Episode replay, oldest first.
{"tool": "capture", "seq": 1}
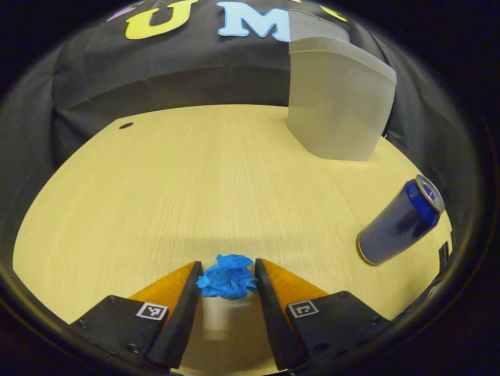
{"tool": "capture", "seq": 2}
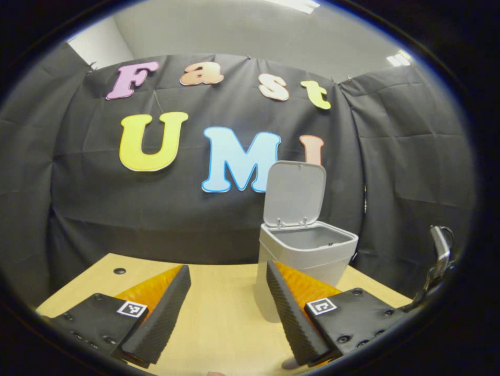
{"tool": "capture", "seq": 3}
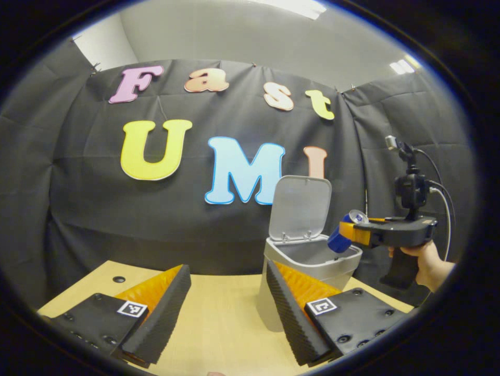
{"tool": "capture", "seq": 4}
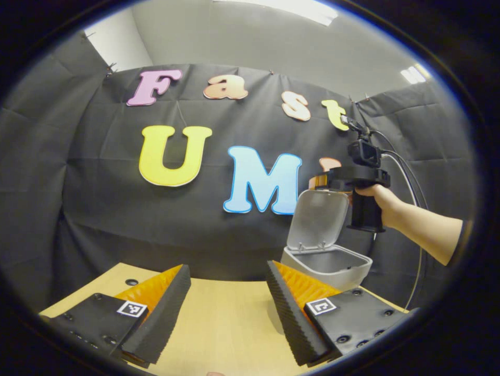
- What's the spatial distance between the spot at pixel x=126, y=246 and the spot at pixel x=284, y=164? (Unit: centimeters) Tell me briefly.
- About 96.5 centimeters apart.
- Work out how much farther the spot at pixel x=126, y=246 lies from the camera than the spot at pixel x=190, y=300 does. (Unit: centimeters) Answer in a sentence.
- My estimate is 14.6 centimeters.
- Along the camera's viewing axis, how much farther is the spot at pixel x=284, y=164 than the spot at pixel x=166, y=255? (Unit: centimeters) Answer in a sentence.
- The spot at pixel x=284, y=164 sits 20.4 centimeters further back.
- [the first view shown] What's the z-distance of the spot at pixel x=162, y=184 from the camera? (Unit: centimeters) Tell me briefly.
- Looks like 21.9 centimeters.
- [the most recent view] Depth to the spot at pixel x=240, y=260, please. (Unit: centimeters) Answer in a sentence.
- The depth is 74.6 centimeters.
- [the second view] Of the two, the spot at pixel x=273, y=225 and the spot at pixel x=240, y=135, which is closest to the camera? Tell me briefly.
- the spot at pixel x=273, y=225
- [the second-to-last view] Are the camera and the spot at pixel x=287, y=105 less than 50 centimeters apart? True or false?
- false
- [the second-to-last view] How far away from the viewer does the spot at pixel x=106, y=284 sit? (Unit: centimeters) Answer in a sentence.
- I'd estimate 36.0 centimeters.
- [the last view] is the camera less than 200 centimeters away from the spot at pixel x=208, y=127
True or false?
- true
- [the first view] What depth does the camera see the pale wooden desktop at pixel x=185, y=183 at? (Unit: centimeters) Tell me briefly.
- About 22.5 centimeters from the camera.
